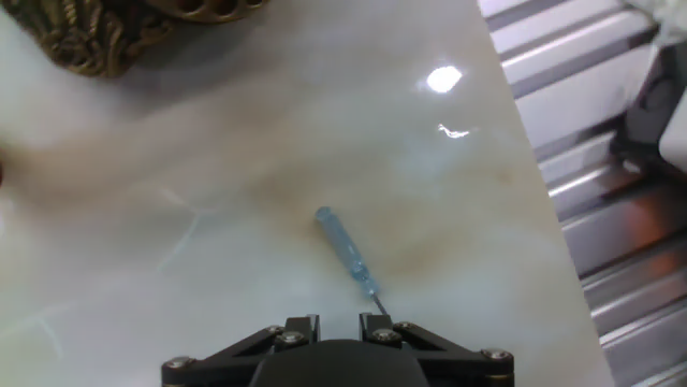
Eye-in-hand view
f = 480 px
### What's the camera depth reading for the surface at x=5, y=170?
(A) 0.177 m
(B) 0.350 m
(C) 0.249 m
(C) 0.249 m

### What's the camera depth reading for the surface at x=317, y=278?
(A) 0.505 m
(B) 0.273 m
(B) 0.273 m

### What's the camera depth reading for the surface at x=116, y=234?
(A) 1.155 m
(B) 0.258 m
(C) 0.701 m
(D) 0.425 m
(B) 0.258 m

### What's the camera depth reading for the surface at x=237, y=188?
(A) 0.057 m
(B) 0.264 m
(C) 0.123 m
(B) 0.264 m

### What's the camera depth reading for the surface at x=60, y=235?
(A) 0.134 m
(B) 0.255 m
(B) 0.255 m

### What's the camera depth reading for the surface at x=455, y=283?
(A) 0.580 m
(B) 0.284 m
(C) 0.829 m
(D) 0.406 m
(B) 0.284 m

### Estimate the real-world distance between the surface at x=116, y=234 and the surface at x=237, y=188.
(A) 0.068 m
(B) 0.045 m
(A) 0.068 m

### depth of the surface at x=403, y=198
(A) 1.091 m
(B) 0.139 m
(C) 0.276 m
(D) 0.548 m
(C) 0.276 m

